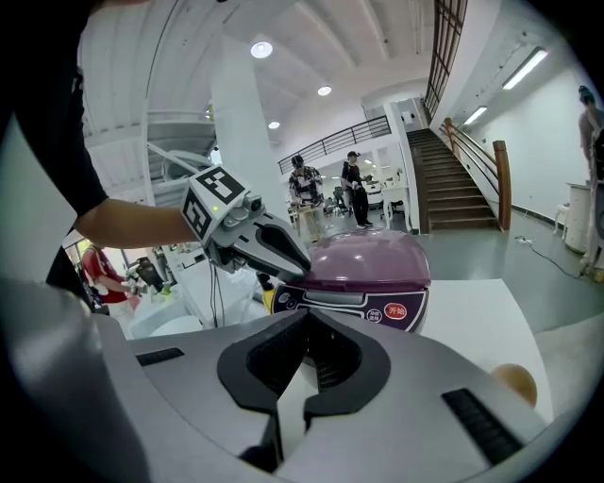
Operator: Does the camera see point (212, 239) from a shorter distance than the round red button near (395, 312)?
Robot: no
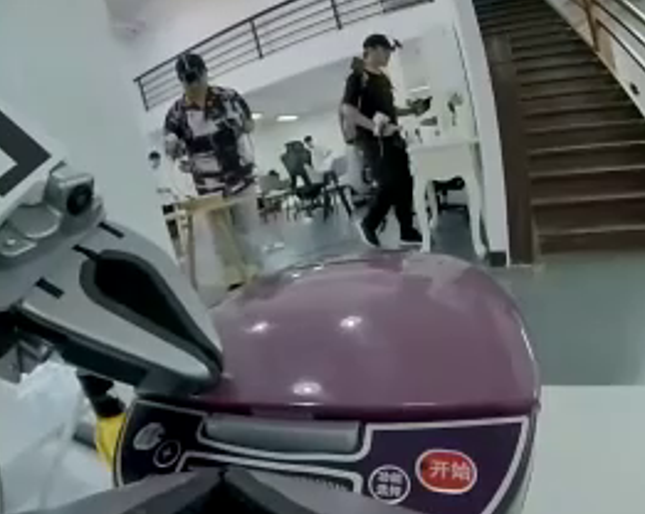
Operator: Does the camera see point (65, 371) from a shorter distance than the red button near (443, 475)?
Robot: no
